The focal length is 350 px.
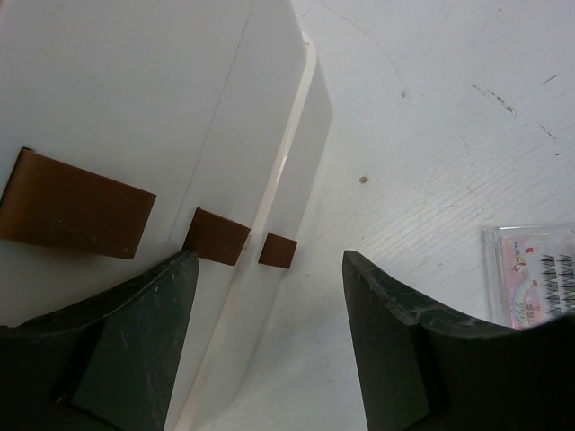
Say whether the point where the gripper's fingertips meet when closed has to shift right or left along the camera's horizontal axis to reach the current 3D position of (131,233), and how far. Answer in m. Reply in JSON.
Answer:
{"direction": "left", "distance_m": 0.038}

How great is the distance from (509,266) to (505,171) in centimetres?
6.6

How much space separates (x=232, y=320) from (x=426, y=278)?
138mm

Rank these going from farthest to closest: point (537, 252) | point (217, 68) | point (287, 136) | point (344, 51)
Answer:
1. point (344, 51)
2. point (537, 252)
3. point (287, 136)
4. point (217, 68)

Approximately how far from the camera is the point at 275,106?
0.186m

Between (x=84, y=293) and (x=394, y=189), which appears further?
(x=394, y=189)

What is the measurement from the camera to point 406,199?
0.258m

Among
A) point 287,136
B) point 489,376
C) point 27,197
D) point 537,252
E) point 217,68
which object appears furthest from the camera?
point 537,252

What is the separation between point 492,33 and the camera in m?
0.259

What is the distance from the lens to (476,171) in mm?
248

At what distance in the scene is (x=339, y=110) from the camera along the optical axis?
0.282 m

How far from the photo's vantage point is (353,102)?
0.280m

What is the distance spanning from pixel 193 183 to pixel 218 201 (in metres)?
0.024

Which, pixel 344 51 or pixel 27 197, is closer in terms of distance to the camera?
pixel 27 197

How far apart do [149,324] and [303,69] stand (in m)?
0.169

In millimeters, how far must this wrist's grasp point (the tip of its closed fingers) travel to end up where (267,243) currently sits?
67

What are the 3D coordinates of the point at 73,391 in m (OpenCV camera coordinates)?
(-0.039, 0.032, 0.065)

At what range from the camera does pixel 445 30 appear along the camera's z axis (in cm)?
26.9

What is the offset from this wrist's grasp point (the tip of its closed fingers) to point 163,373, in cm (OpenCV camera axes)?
(-3.2, 3.2, -3.8)

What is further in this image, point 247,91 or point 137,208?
point 247,91

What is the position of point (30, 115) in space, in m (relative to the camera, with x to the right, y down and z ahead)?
(-0.052, -0.021, 0.072)

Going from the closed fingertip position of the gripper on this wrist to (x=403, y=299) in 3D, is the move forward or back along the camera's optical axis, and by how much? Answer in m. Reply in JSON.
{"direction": "back", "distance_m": 0.059}

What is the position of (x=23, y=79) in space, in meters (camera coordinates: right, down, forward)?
(-0.051, -0.028, 0.070)

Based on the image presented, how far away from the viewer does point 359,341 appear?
4.63 inches

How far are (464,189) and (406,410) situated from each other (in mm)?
210

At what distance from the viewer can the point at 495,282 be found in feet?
0.767
